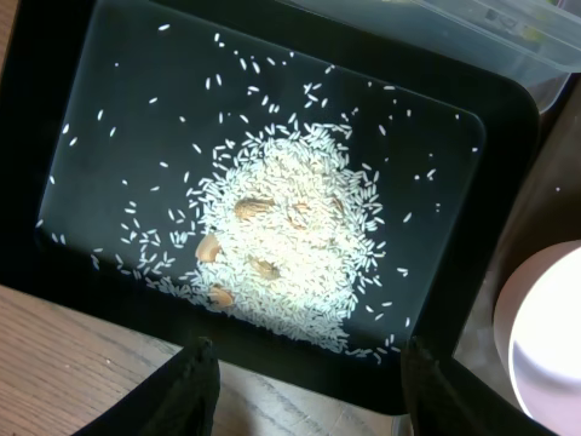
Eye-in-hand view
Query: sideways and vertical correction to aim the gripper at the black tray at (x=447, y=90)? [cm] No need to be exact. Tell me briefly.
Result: Needs 8 cm right and 4 cm up to point at the black tray at (x=447, y=90).
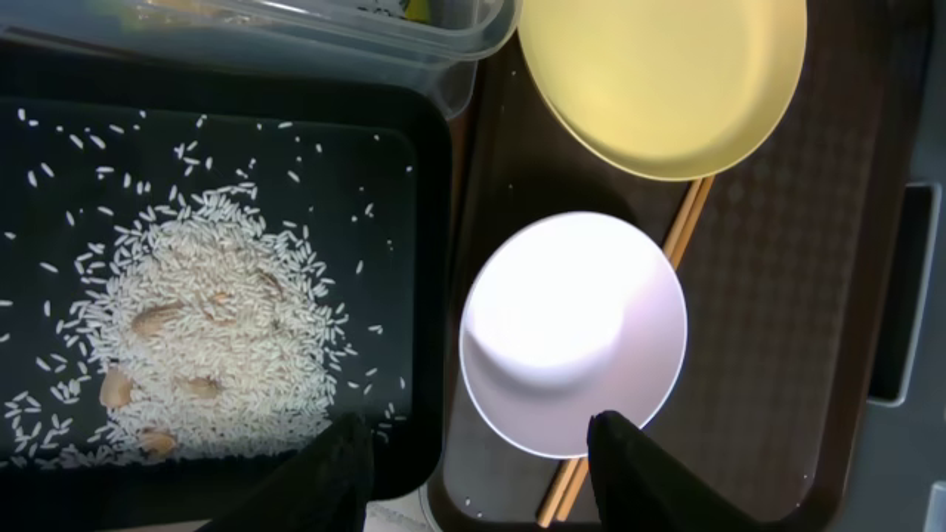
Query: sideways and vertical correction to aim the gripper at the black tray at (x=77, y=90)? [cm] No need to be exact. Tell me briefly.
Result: Needs 17 cm left and 5 cm up to point at the black tray at (x=77, y=90).
